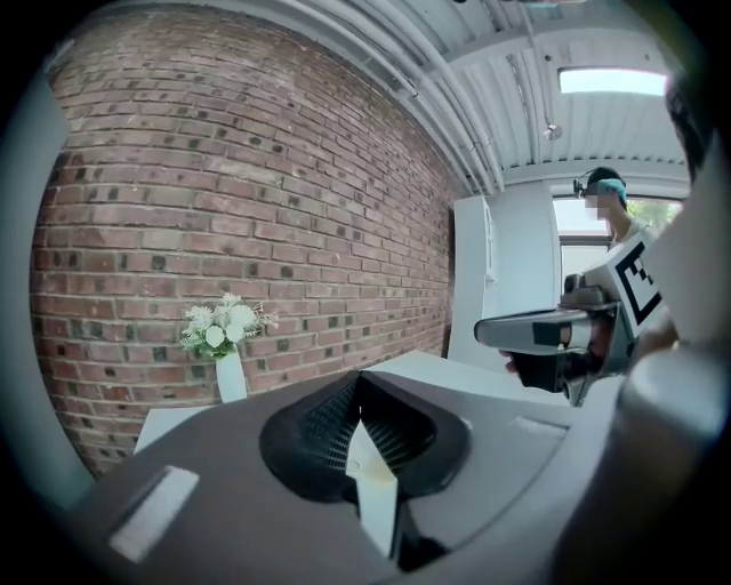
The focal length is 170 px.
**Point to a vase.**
x=229, y=360

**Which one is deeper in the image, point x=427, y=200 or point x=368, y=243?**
Point x=427, y=200

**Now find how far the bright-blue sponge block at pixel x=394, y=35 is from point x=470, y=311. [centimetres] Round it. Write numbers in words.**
No bright-blue sponge block in view

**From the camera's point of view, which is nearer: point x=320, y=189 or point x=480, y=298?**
Point x=320, y=189

